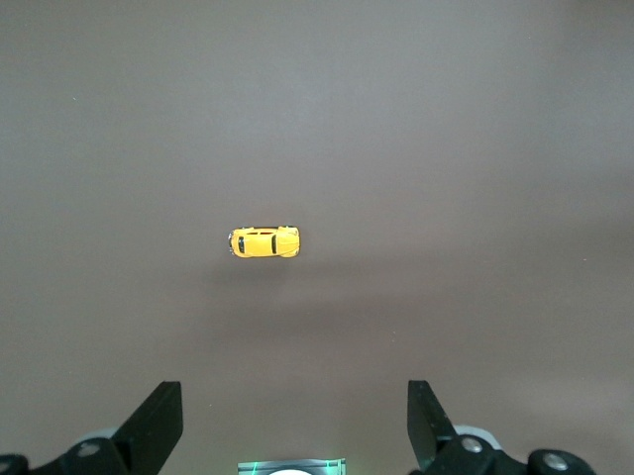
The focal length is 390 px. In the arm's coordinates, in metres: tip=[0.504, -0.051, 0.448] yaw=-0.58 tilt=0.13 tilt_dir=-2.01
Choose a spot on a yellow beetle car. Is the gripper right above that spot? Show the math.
Yellow beetle car: pixel (264, 242)
Spot straight below the gripper: (307, 217)
Offset right in the image ≈ -0.065 m
Offset up in the image ≈ -0.032 m
Image right, in the arm's axes = (cos(yaw), sin(yaw)) = (cos(-0.58), sin(-0.58)) = (0.836, -0.548)
Image up, in the arm's axes = (-sin(yaw), cos(yaw)) = (0.548, 0.836)
Move = offset right × image right + offset up × image up = -0.065 × (0.836, -0.548) + (-0.032) × (0.548, 0.836) = (-0.072, 0.009) m
Target = tip + move = (0.504, -0.051) + (-0.072, 0.009) = (0.432, -0.042) m
Length of the move = √((-0.072)² + 0.009²) = 0.073 m
Lined up (within 0.02 m)? 0.073 ≥ 0.02, so no
